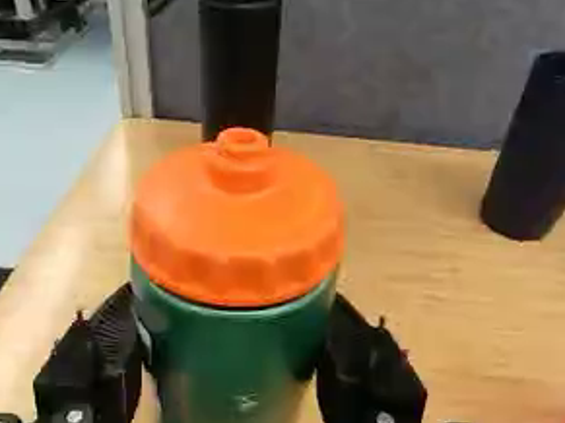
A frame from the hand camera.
1. Check the photo: how much farther is the table located at x=465, y=356 than the green bottle located at x=232, y=420? Round it.
23 centimetres
2. Estimate how far from the lens the point at x=437, y=148 is. Round it.
65 centimetres
3. Could you check if the point at x=540, y=70 is closer to the camera than 95 centimetres? (Y/N)
Y
